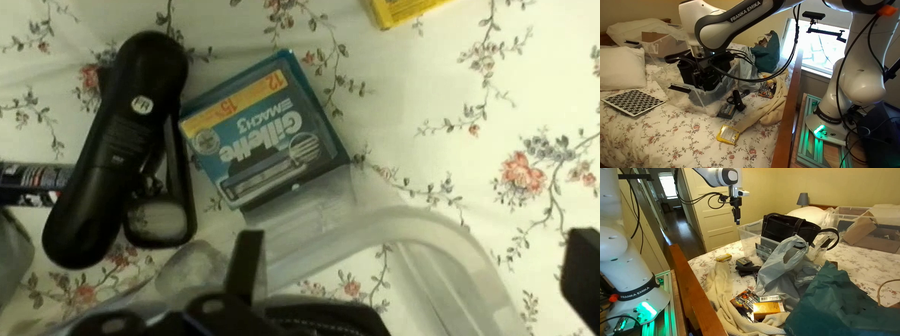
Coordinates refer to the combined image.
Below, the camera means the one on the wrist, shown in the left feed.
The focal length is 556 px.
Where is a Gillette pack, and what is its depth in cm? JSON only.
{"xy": [258, 134], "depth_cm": 41.3}
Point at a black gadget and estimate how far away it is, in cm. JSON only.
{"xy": [118, 145], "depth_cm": 41.0}
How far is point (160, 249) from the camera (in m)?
0.479
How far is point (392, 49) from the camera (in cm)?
41.7
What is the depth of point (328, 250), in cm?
19.6
